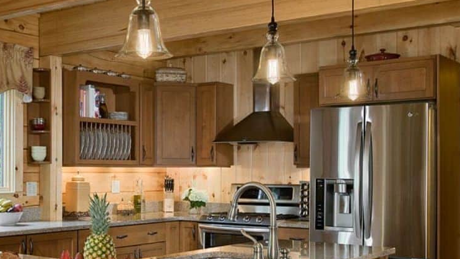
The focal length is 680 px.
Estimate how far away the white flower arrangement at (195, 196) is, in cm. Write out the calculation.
Opposite edges: (182, 198), (207, 198)
Real size ≈ 25.8 cm
Size in pixels = 207 - 182 = 25 px
Depth = focal length × real size / size in pixels = 680 × 25.8 / 25 = 701.8 cm
